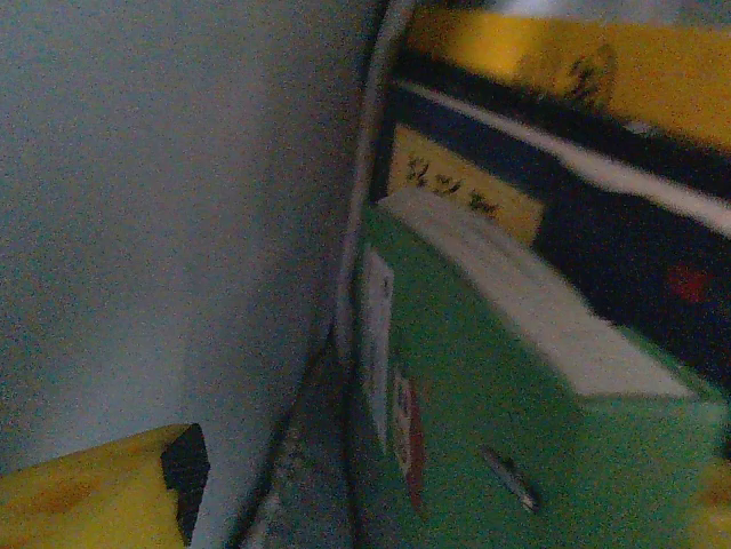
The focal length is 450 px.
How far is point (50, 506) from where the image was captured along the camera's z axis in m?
0.06

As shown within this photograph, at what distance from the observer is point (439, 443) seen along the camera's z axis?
0.325ft

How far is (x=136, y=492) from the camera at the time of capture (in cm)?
6.8

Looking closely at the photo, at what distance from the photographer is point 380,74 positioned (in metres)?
0.17

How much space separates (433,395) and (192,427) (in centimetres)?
5.1

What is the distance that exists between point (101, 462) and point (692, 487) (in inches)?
3.35

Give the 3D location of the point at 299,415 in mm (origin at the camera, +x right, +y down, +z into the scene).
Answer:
(-32, 67, 222)

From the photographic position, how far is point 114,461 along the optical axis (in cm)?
7.3

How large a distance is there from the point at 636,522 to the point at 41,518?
77 mm

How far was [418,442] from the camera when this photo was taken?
0.11m

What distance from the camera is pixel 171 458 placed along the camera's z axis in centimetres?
7.9

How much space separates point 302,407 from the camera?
0.22 metres

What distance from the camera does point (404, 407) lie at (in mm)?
120

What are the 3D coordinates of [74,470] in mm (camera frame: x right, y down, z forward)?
(-46, 30, 71)

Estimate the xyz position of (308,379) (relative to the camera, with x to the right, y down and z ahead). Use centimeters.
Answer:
(-2.8, 5.0, 22.7)
